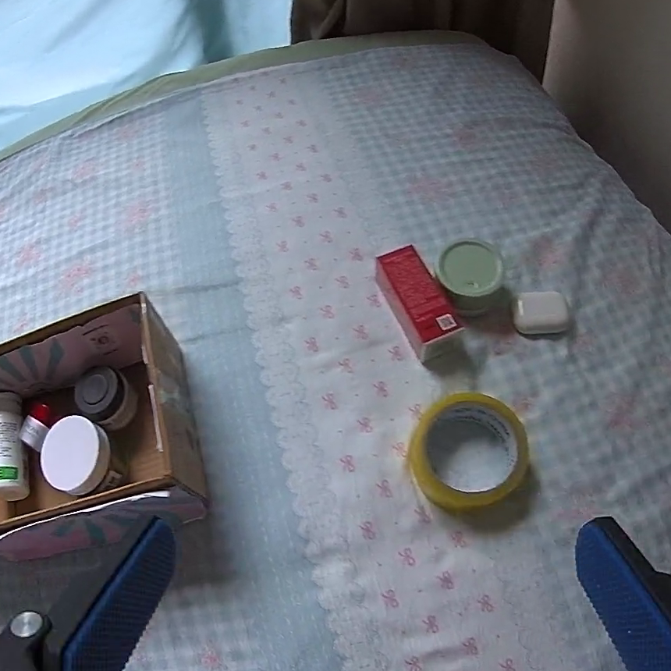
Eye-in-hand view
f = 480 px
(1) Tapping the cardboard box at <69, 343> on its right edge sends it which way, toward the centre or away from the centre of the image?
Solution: away from the centre
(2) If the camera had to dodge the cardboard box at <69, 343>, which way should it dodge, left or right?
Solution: right
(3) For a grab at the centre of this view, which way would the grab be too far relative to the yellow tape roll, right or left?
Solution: left
